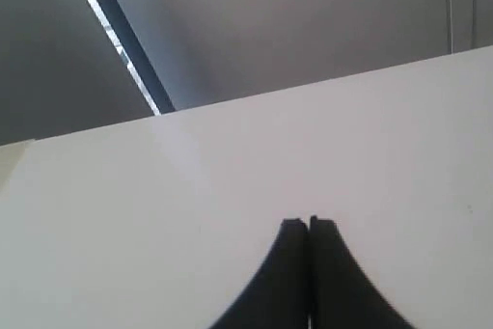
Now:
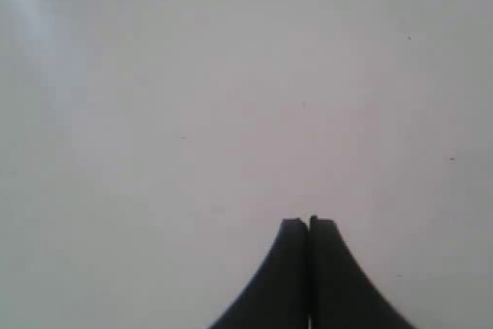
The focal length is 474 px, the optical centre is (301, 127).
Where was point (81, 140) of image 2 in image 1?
hidden
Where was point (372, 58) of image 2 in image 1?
[450, 239]
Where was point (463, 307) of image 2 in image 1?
out of view
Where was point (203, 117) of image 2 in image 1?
hidden
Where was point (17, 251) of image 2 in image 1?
out of view
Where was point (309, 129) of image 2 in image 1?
[415, 307]
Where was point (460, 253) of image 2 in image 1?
out of view
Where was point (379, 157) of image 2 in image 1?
out of view
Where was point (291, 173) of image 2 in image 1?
out of view
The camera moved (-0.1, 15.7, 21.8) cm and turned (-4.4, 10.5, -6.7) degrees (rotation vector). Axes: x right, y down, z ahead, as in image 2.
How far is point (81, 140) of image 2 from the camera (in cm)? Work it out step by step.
Match in image 1: hidden, so can't triangulate
Estimated depth ≈ 30.9 cm
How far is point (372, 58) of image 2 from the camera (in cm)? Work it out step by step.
Match in image 1: (450, 239)
Lens distortion: small
Without the rotation = (450, 239) rotated by (4.4, -10.5, 6.7) degrees = (346, 209)
Parallax in y = 209 - 58 = 151 px
Pixels from centre = 209 - 127 = 82 px
Depth = (focal length * move down - pixels from centre * move ahead) / parallax = (474 * 15.7 - 82 * 21.8) / 151 = (7441.8 - 1787.6) / 151 = 5654.2 / 151 = 37.4 cm
